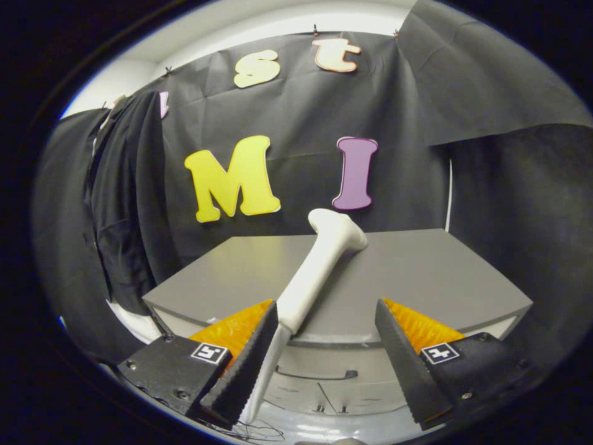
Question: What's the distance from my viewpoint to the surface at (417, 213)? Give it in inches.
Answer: 27.0 inches, roughly.

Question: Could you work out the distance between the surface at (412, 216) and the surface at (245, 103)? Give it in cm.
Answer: That's roughly 90.5 centimeters.

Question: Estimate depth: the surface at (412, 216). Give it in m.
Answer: Maybe 0.697 meters.

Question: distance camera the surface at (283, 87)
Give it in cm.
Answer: It's about 66.6 centimeters away.

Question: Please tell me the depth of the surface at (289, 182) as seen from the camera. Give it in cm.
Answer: That's 75.9 centimeters.

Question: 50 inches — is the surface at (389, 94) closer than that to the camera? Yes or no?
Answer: Yes.

